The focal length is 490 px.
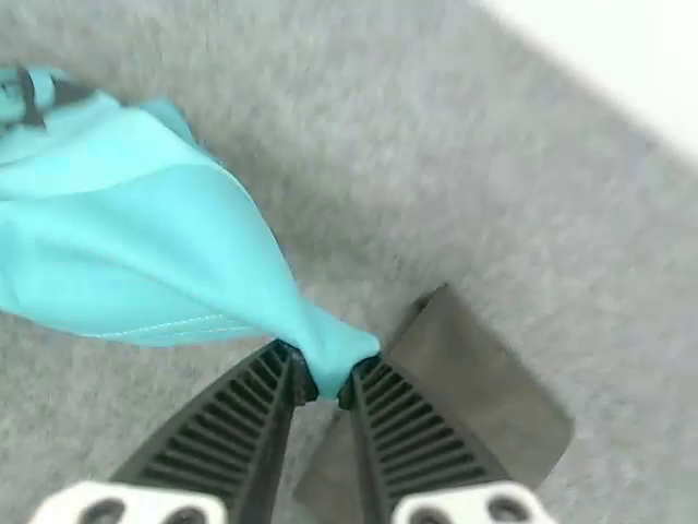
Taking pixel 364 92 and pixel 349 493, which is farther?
pixel 364 92

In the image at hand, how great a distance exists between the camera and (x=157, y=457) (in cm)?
8.3

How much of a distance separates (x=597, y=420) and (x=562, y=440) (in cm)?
6.6

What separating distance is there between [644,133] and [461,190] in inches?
8.46

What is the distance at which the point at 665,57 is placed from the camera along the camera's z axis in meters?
0.404

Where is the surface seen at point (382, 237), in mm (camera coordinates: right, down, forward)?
(17, -19, 364)

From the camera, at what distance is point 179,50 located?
1.074 feet

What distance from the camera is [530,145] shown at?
42.1 centimetres

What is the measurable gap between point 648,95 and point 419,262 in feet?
0.899

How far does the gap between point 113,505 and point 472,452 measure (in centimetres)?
5.8

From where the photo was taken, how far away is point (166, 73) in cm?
32.3

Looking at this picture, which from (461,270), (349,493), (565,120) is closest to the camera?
(349,493)

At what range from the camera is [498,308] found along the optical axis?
39.3 cm

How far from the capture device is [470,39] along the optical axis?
1.343 feet

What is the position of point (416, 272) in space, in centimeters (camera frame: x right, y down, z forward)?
(4.3, 0.7, 37.0)

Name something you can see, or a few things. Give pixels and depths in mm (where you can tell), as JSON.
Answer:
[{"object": "teal shirt", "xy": [132, 240]}, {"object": "dark olive folded shirt", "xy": [468, 405], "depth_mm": 354}]

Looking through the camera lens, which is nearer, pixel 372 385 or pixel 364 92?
pixel 372 385

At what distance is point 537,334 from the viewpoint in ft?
1.321
